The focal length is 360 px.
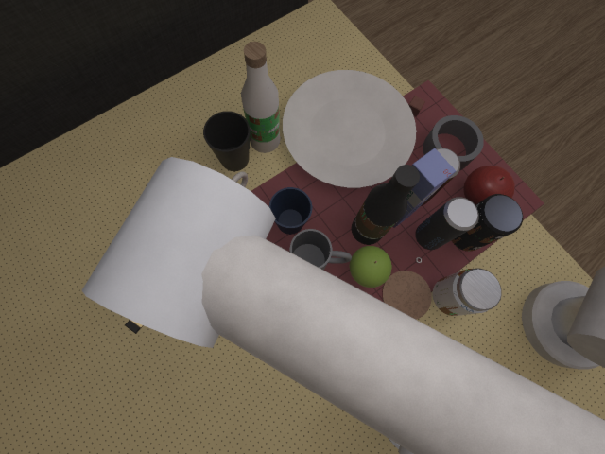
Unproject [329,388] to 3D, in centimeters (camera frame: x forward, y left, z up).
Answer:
(23.9, -1.8, -10.7)

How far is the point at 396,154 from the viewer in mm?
691

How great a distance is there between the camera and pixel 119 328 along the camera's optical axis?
59.5 cm

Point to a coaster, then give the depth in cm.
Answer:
(407,293), 62.6 cm

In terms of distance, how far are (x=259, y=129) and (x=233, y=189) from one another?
37.8 centimetres

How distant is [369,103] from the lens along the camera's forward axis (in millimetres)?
734

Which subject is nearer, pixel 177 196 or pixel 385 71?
pixel 177 196

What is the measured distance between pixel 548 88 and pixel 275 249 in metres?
2.06

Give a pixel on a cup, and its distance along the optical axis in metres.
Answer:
[227, 137], 0.668 metres

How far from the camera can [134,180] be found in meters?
0.67

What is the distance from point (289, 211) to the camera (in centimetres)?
66.1

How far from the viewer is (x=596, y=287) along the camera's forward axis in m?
0.52

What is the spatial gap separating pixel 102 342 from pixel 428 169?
57.4 cm

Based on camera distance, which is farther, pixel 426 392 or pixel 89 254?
pixel 89 254

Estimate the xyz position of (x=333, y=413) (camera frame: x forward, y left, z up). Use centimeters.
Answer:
(57.1, -4.9, -29.7)

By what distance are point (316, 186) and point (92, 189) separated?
16.33 inches

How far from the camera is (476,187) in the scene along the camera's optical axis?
2.061ft

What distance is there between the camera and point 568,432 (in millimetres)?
216

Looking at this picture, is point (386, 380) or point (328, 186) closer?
point (386, 380)
